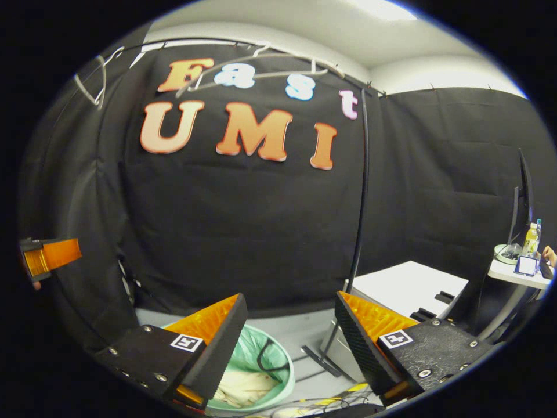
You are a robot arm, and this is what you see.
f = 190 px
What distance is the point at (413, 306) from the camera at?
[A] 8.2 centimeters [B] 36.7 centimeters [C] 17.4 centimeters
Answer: B
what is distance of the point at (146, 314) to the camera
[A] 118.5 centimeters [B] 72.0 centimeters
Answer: B
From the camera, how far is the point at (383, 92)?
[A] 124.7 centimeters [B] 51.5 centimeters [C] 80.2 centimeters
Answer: A
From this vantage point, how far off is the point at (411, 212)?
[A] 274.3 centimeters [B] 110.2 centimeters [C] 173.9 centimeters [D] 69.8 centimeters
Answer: B
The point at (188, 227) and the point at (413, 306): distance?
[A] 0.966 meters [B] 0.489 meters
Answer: A
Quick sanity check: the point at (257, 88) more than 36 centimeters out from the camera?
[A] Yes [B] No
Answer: A
